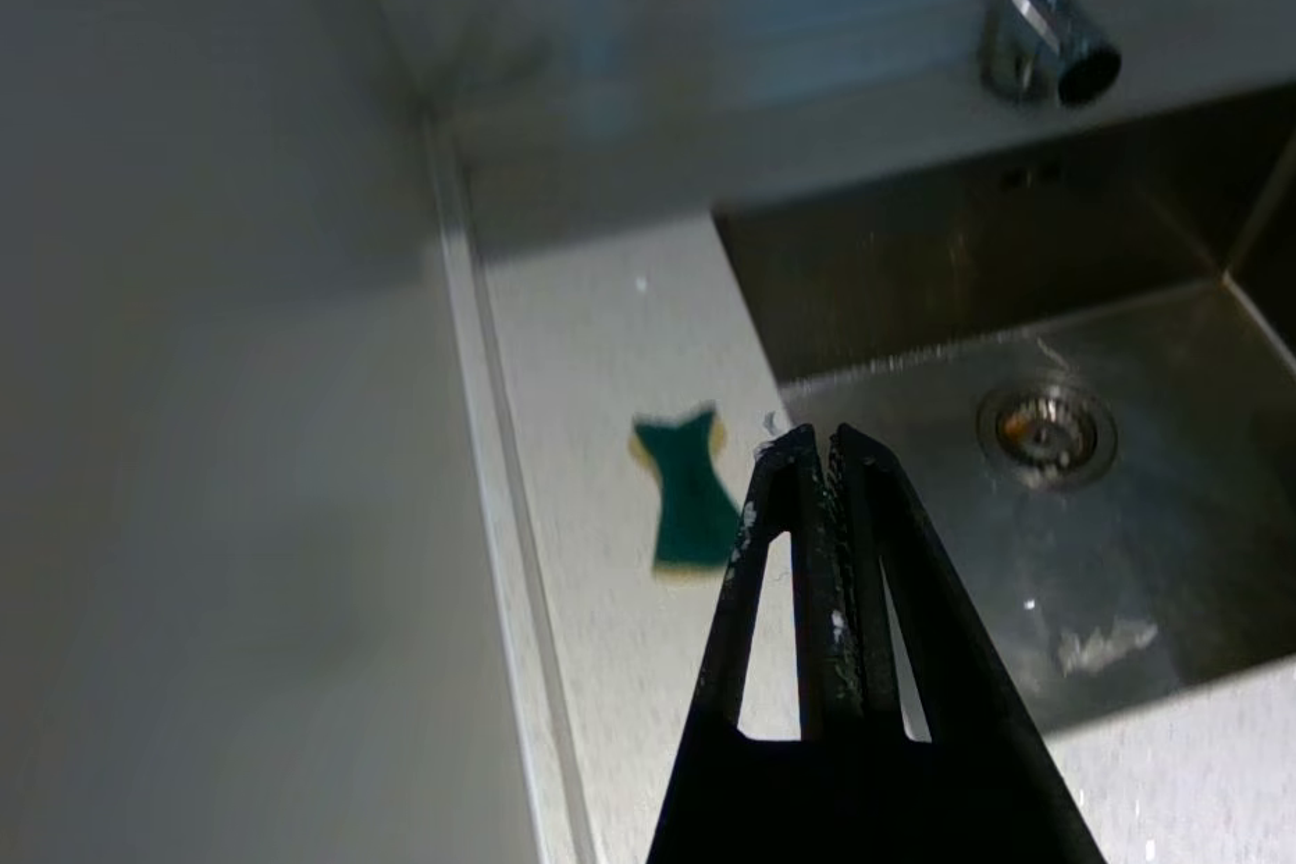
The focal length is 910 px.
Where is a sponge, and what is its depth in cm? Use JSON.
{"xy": [698, 514], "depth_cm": 48.3}
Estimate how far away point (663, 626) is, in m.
0.456
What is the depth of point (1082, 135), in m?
0.650
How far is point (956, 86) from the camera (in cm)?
66.1
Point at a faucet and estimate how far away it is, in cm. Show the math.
Location: (1051, 54)
Edge pixels: (982, 47), (1113, 47)
Size in the image = 1113 - 982 = 131 px
Physical size ≈ 9.1 cm
Depth = focal length * physical size / size in the image = 910 * 9.1 / 131 = 63.2 cm
